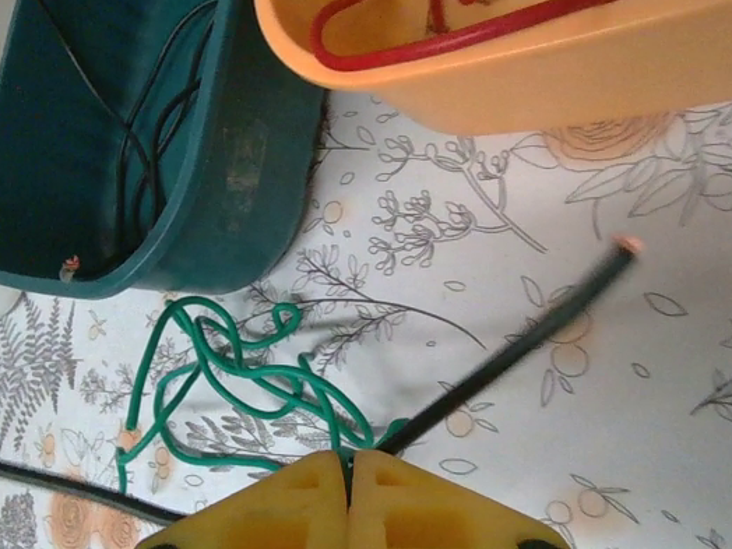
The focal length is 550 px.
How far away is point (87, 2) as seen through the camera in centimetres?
27.2

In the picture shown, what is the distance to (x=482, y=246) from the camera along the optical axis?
6.68 inches

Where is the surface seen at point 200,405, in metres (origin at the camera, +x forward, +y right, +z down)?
(0.225, -0.069, 0.055)

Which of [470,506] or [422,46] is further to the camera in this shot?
[422,46]

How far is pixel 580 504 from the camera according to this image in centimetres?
14.2

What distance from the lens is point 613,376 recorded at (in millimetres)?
143

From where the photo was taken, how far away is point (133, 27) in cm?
29.1

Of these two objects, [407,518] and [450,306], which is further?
[450,306]

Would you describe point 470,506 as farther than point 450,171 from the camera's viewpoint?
No

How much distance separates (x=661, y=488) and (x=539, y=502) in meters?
0.030

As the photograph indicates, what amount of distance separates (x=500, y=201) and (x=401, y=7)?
79 millimetres

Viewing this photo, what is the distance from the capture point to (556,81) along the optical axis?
0.120 meters

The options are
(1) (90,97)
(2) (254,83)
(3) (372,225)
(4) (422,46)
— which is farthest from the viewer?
(1) (90,97)

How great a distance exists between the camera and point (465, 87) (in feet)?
0.403

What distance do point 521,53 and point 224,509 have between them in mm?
92

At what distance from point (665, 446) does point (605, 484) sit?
17mm

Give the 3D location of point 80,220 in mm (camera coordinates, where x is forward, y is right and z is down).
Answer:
(272, -146, -28)

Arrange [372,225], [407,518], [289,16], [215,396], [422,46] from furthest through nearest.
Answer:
[215,396] > [372,225] > [289,16] > [422,46] > [407,518]

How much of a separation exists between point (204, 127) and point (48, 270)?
131mm

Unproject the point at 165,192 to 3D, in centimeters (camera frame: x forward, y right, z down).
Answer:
(26.2, -9.8, -4.0)

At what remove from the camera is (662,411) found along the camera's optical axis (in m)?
0.136

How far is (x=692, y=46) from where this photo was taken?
0.107m

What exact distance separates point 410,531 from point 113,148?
0.903 feet
